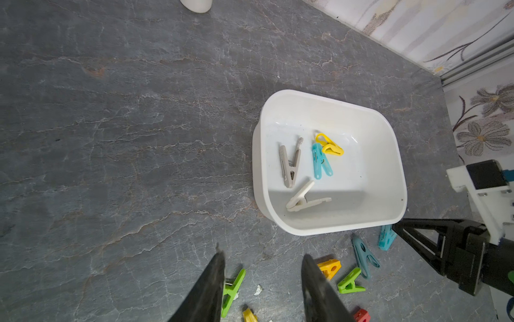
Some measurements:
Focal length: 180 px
Straight-line range from the fingertips to the green clothespin at 232,290: 14.3 cm.
